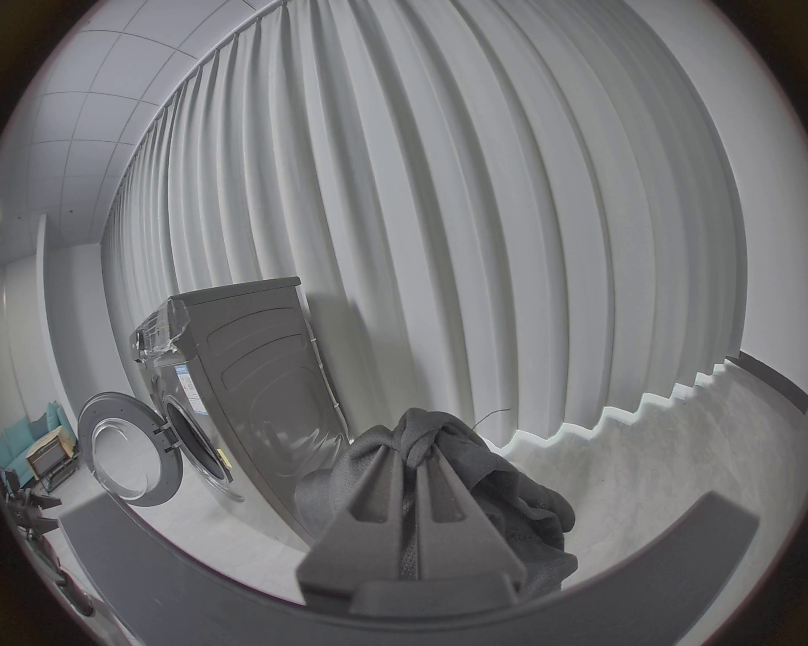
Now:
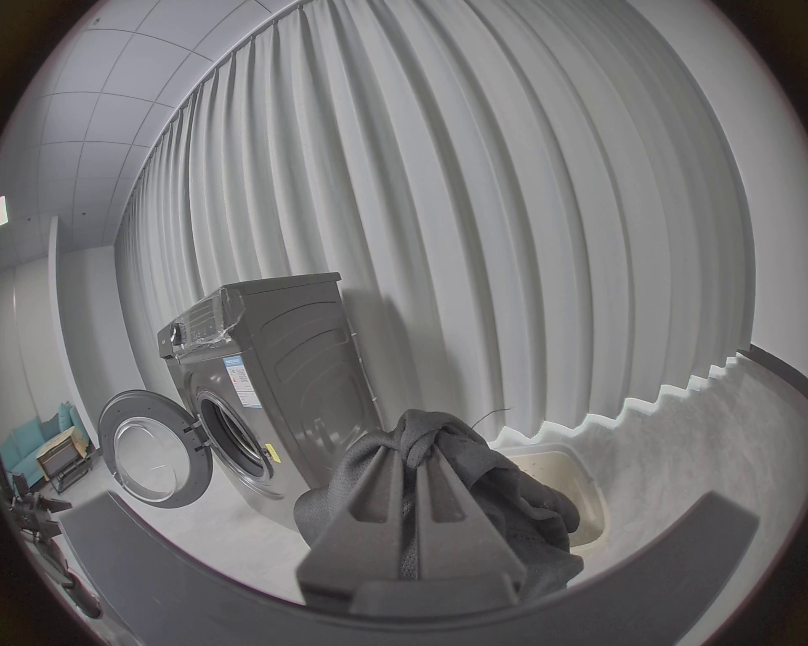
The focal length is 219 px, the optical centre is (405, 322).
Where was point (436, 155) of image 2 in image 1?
[400, 154]
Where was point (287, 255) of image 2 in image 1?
[257, 257]
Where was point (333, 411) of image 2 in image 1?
[286, 419]
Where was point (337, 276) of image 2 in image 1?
[297, 281]
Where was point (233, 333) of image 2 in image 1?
[178, 343]
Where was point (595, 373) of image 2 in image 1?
[570, 381]
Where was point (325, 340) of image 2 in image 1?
[279, 346]
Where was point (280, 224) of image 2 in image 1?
[251, 226]
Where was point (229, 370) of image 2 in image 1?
[180, 377]
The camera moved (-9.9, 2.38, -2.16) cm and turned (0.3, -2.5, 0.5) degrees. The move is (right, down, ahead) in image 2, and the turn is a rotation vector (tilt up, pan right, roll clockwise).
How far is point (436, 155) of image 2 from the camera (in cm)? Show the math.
Same point in image 1: (400, 154)
Lens distortion: too large to triangulate
Depth by eye ≈ 62.8 cm
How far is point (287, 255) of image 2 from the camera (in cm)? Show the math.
Same point in image 1: (257, 257)
Lens distortion: too large to triangulate
Depth by eye ≈ 94.4 cm
